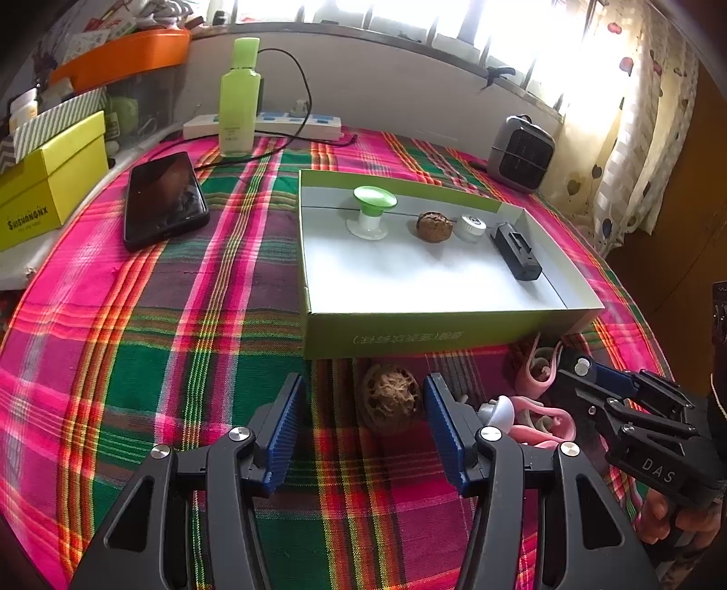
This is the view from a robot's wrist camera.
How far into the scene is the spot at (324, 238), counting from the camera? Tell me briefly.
It's 19.6 centimeters away.
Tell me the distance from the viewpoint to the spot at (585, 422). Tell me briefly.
The spot at (585, 422) sits about 13.0 centimeters away.
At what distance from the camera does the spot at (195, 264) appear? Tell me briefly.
That's 15.8 centimeters.
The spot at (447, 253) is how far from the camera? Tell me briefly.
That's 21.9 centimeters.
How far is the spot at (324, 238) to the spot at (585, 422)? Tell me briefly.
Roughly 22.5 centimeters.
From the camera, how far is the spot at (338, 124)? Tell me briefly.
The camera is 35.8 centimeters from the spot at (338, 124).
